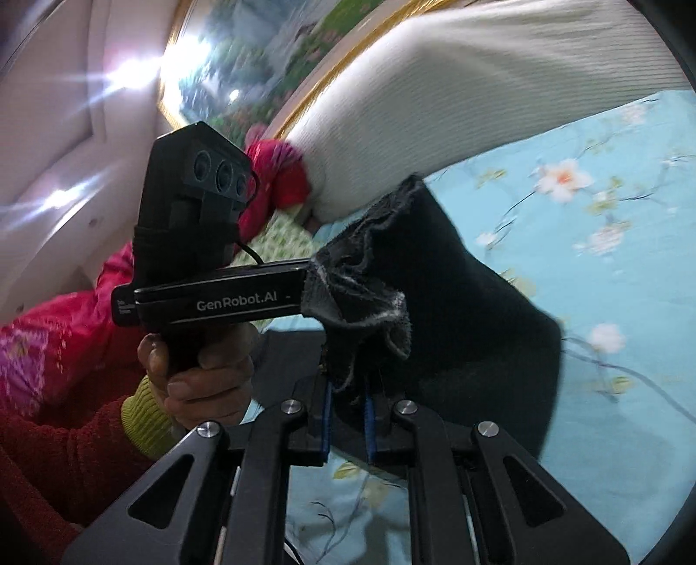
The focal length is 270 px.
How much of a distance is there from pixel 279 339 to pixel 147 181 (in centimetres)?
44.7

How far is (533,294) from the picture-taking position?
21.3cm

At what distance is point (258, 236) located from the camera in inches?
28.82

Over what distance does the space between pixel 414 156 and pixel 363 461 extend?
2.038ft

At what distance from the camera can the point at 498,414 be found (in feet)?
0.47

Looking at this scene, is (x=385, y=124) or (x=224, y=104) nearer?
(x=385, y=124)

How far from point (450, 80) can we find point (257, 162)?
55.8 cm

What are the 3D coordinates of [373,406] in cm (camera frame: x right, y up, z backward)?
(0.9, -4.0, -8.3)

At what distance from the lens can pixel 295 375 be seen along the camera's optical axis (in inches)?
15.26

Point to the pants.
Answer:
(457, 313)

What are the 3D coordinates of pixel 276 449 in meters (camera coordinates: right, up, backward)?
(-0.019, -0.045, -0.062)

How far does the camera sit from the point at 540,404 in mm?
133

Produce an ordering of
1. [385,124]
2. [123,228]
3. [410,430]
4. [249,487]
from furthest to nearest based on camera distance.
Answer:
[123,228], [385,124], [410,430], [249,487]

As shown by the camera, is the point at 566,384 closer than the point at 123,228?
Yes

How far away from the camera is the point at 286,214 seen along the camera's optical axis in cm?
80.6

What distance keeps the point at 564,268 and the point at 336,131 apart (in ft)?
2.08

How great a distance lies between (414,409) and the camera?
0.08 m

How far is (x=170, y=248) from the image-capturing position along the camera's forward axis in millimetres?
111
